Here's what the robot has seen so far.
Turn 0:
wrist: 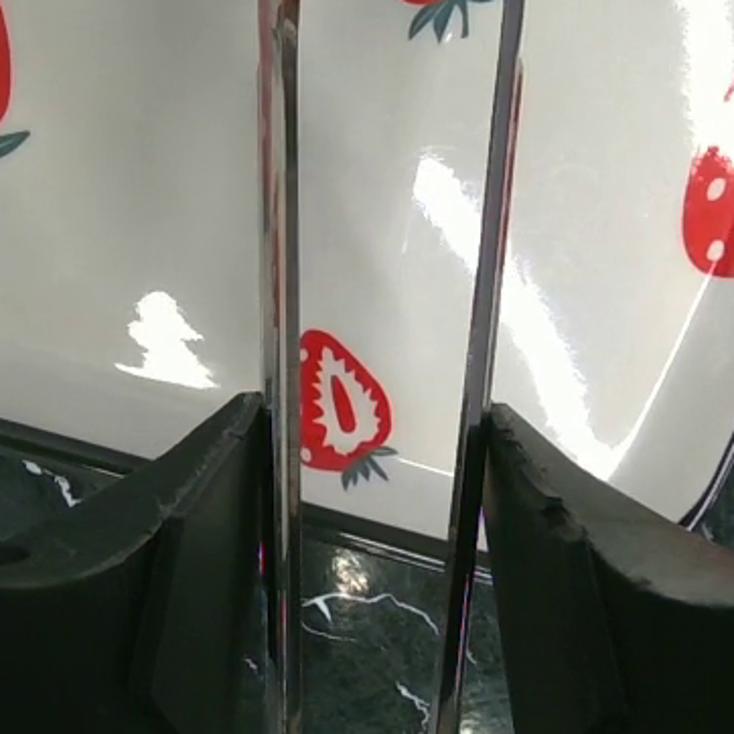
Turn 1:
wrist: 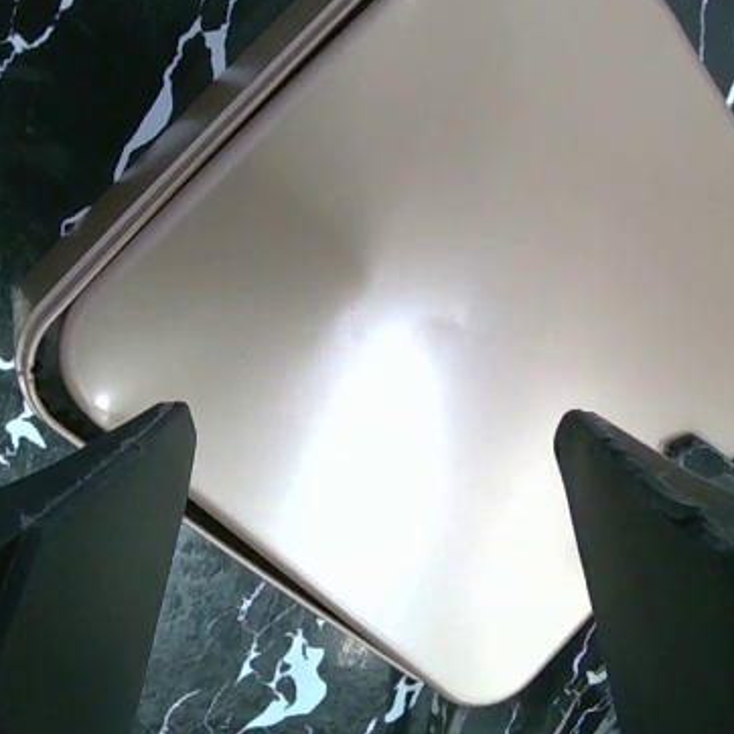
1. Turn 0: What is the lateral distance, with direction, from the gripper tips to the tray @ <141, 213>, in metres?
Left: 0.060 metres.
